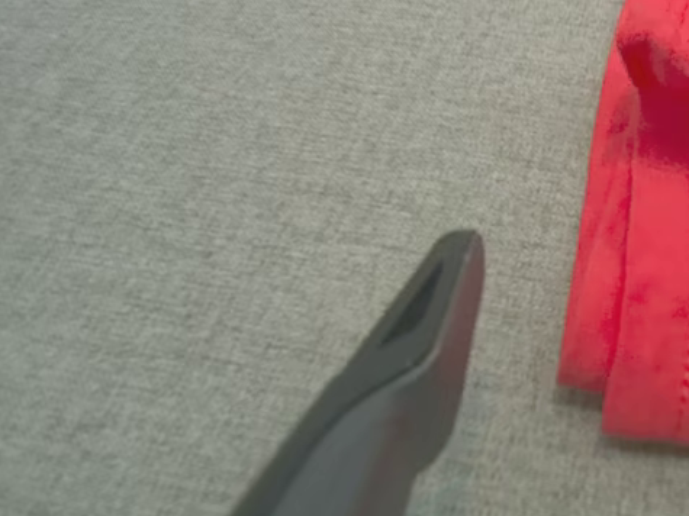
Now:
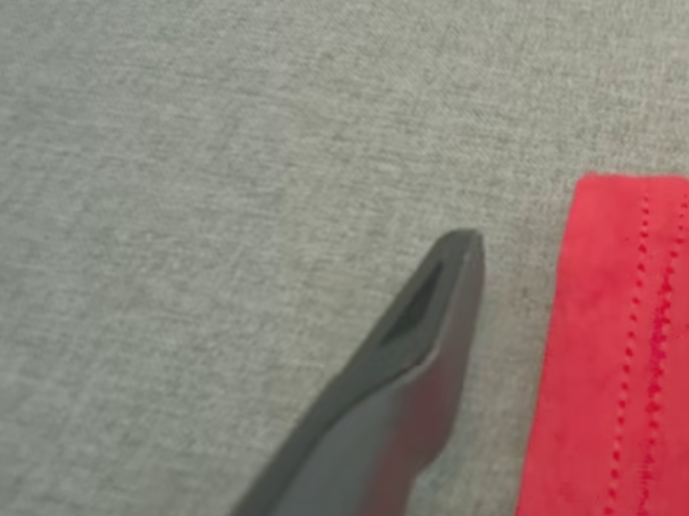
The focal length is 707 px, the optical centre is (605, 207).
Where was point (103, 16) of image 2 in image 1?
out of view
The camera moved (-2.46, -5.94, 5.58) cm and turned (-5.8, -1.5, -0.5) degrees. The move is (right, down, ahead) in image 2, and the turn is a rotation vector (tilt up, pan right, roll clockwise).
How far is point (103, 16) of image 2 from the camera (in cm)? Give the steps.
Match in image 1: out of view, so can't triangulate
Depth by eye ≈ 15.1 cm
